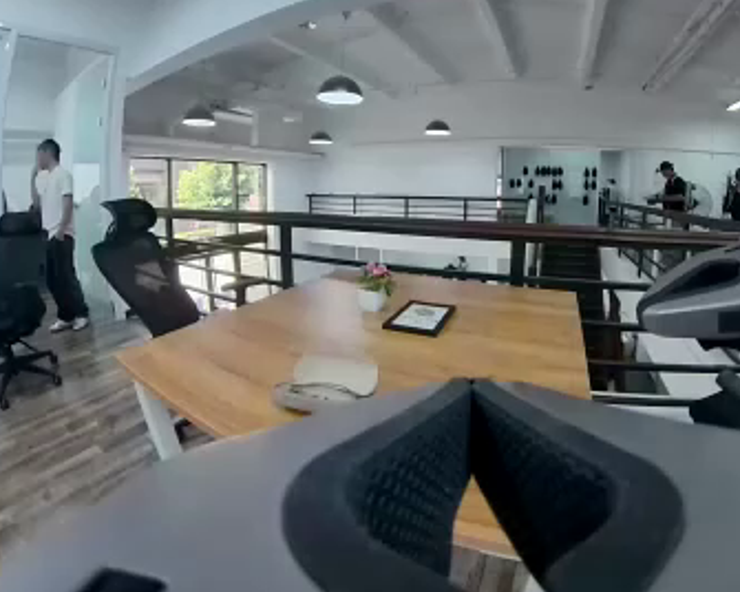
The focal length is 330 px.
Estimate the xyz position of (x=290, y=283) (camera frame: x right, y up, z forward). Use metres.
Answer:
(-0.456, 0.063, 1.975)

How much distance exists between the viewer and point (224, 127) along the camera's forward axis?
5.80 m

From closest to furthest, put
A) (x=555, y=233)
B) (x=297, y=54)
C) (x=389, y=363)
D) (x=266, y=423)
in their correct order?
(x=266, y=423)
(x=389, y=363)
(x=555, y=233)
(x=297, y=54)

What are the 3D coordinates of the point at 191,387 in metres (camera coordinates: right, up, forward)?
(-0.355, -0.188, 0.670)

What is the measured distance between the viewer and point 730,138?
10.843ft

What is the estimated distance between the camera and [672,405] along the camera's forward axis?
0.96m

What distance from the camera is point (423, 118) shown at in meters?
5.97

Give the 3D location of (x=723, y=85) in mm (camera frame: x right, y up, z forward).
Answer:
(6086, 3492, 2913)

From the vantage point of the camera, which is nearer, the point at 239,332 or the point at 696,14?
the point at 239,332

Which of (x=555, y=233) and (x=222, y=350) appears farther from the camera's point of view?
(x=555, y=233)

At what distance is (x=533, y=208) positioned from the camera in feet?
18.30

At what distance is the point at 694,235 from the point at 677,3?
3.83 metres

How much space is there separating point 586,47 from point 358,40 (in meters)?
3.55

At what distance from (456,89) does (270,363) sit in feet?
21.36

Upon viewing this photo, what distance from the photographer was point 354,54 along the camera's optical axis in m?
4.75

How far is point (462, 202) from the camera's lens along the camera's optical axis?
241.40 inches

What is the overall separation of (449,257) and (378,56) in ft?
12.29

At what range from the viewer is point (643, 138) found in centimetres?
418.6

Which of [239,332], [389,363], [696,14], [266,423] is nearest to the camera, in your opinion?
[266,423]

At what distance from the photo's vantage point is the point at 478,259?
18.031 feet

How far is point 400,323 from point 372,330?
0.08m

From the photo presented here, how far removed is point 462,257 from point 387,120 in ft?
10.93

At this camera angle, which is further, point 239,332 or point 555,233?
point 555,233
